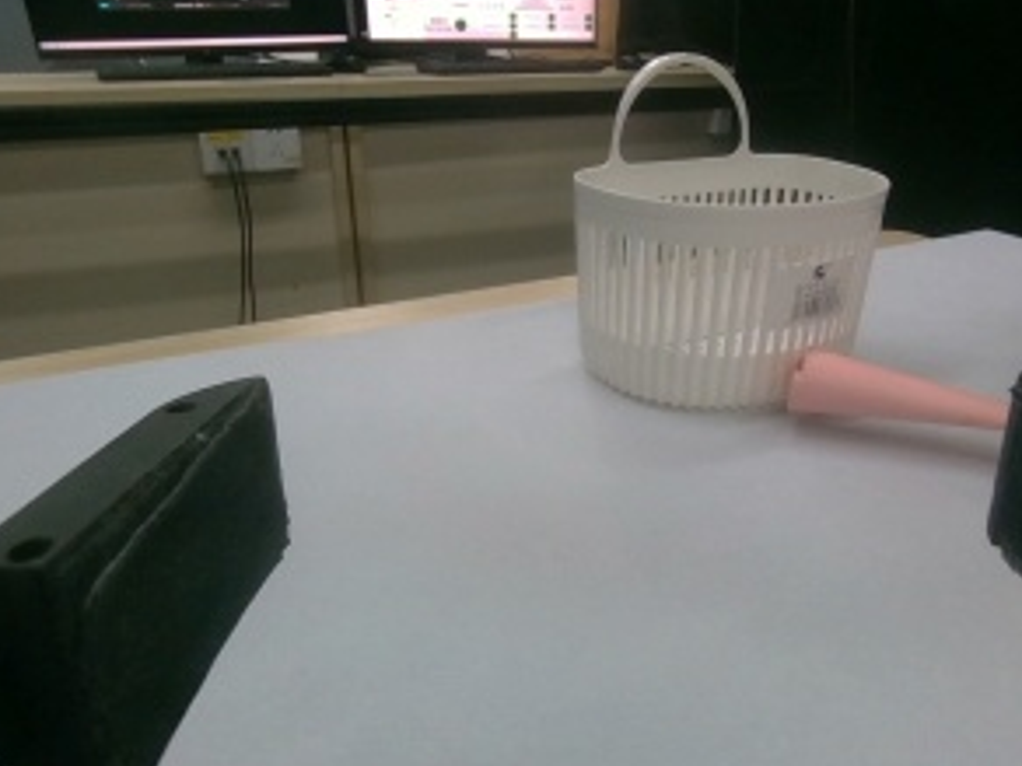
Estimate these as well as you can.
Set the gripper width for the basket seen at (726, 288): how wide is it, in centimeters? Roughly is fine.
Somewhere near 14 centimeters.

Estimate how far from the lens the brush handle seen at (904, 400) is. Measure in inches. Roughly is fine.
I'd estimate 13 inches.

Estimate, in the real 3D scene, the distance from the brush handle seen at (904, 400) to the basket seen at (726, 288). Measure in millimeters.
Just about 89 millimeters.

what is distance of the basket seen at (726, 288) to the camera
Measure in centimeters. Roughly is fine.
Its depth is about 33 centimeters.

